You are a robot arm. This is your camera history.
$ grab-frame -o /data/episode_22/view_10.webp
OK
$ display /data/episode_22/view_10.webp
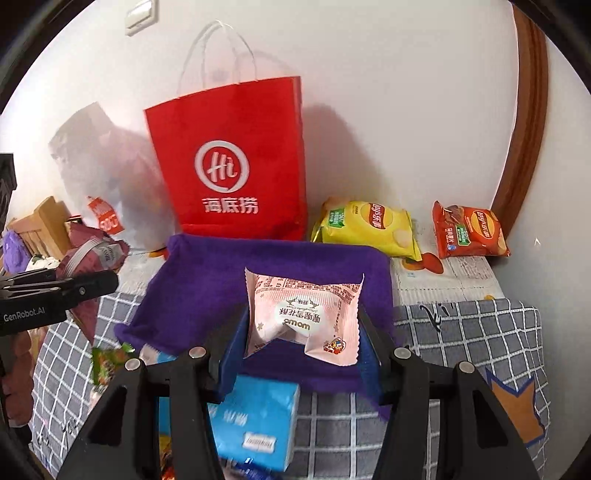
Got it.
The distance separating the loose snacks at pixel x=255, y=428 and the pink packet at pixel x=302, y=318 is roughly 13 centimeters.
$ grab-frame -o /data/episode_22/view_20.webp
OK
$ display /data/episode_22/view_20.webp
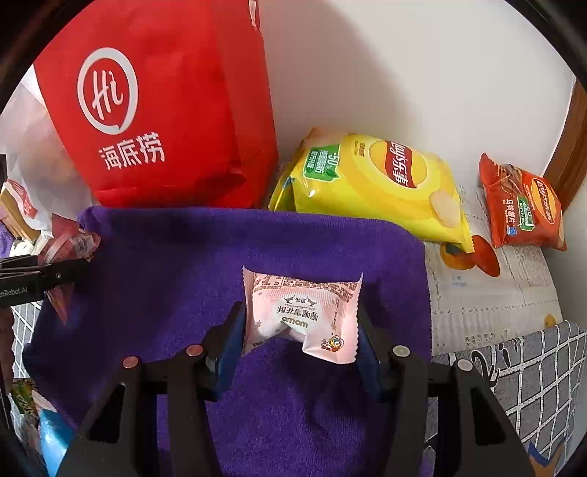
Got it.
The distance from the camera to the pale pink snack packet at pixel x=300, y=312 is 10 centimeters.
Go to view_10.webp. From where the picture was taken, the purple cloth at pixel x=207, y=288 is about 33 centimeters away.
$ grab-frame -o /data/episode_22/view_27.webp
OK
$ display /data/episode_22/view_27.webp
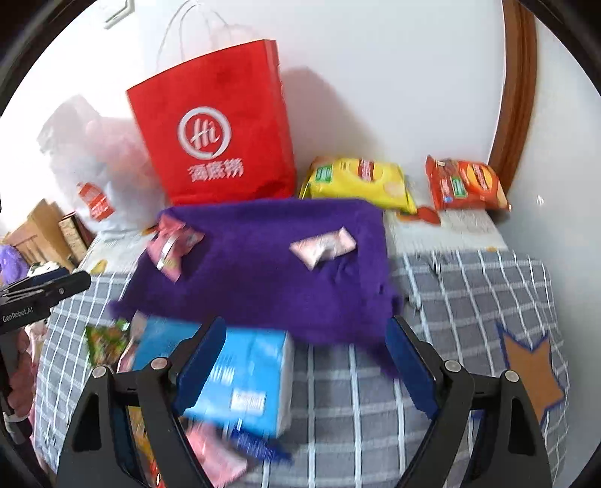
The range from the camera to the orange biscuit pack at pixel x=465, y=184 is 35 centimeters.
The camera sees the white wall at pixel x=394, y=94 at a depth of 32 centimeters.
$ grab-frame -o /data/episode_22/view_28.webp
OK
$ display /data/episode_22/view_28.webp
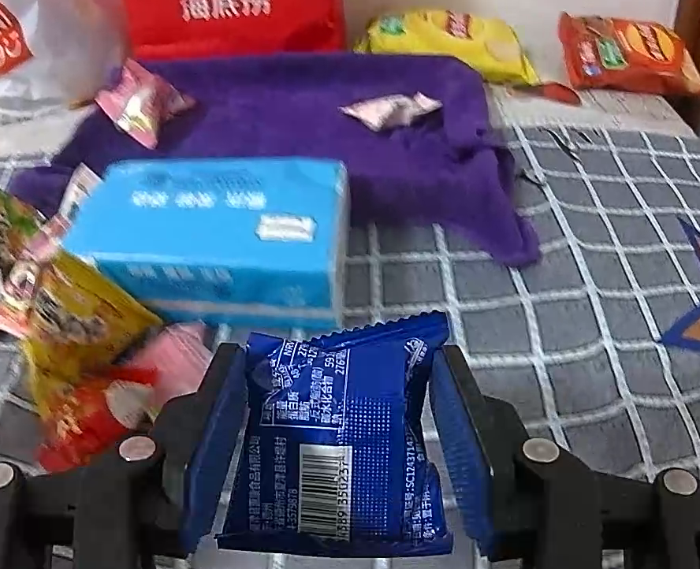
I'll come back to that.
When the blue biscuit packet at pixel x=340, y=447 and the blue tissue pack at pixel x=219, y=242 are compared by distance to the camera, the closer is the blue biscuit packet.
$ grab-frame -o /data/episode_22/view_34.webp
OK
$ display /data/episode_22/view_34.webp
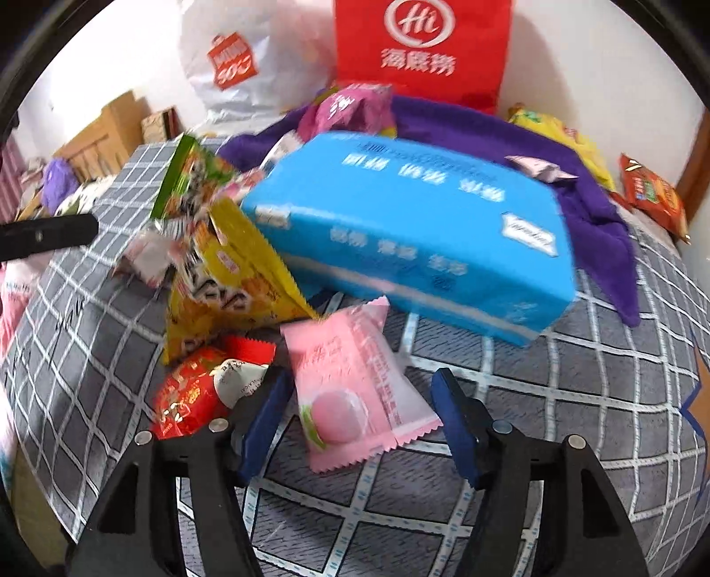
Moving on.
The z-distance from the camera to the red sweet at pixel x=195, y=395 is 9 centimeters.
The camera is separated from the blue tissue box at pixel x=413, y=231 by 10 centimeters.
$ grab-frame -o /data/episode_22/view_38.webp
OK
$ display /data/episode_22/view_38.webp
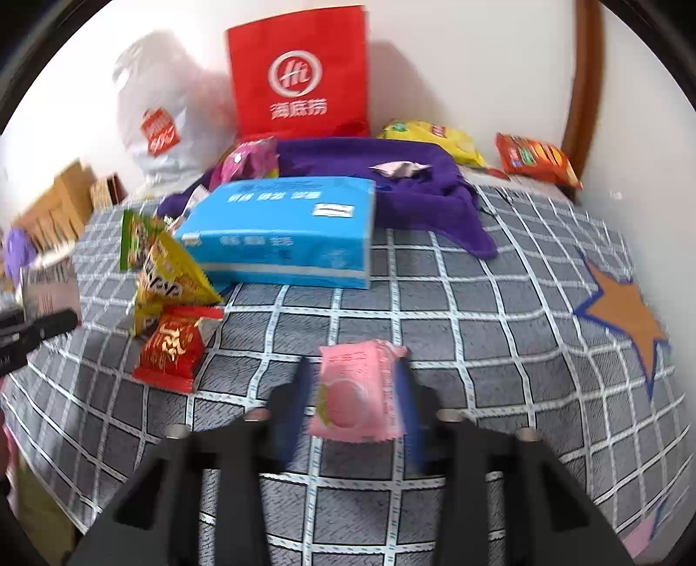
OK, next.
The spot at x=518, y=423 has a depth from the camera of 13 centimeters.
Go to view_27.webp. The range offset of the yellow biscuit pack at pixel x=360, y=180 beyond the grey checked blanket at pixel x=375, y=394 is 17 centimeters.
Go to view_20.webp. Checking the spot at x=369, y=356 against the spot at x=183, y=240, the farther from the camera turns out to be the spot at x=183, y=240.
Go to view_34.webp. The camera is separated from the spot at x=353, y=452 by 9 centimeters.
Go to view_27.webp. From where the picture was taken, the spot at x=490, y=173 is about 34 centimeters away.
